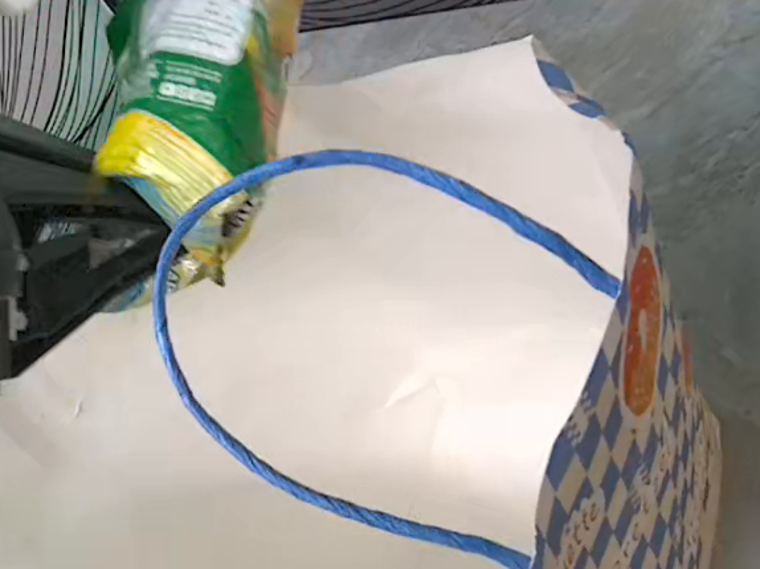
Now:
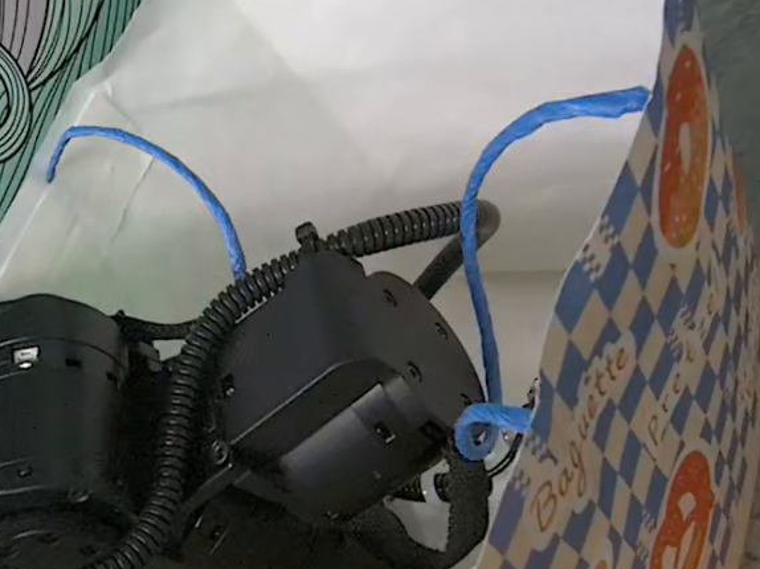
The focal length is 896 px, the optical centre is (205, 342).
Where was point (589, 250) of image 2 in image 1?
[572, 420]
